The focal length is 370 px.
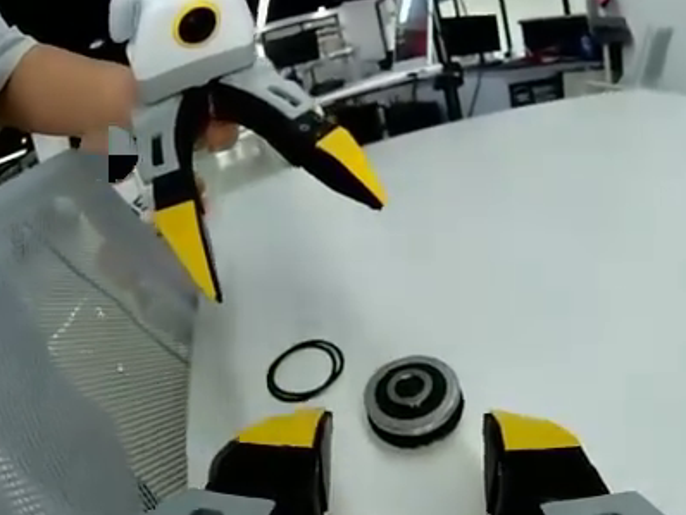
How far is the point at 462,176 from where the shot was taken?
0.381 m

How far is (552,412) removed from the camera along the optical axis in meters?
0.129

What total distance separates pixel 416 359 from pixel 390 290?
0.084m

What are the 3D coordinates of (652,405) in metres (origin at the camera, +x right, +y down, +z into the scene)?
(0.130, 0.071, 0.106)

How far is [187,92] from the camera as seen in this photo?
19.1 cm

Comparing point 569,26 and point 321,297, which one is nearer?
point 321,297

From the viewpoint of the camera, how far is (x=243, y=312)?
0.264 metres

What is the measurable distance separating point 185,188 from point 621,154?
45.1 cm

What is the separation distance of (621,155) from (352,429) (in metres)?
0.420

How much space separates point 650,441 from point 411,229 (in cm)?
24.4

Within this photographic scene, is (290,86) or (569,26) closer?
(290,86)

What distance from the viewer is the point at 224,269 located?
33.6 cm

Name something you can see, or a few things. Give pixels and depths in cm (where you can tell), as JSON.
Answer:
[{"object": "wheel", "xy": [414, 397], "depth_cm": 14.0}, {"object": "ring", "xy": [305, 371]}]

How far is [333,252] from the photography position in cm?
30.7

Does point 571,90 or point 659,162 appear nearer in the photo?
point 659,162

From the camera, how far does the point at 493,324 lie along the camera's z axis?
0.186m

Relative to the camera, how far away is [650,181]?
0.260 m

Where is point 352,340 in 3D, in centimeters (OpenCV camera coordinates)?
(0.5, 4.9, 21.0)
